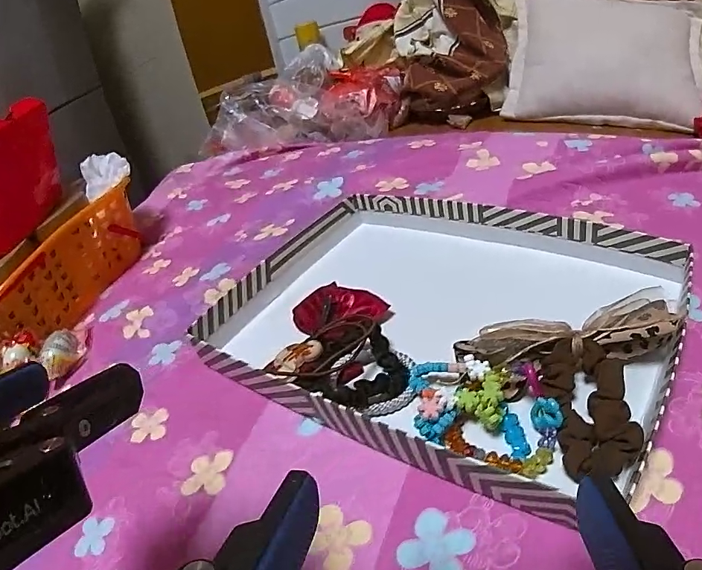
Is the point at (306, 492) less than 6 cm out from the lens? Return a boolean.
false
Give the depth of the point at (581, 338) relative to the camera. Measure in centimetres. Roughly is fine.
24 cm
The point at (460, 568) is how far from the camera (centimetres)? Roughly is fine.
18 cm
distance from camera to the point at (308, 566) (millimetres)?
203 mm
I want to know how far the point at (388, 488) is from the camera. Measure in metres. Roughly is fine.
0.23 m
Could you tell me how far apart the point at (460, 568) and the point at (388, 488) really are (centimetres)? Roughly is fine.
6 cm
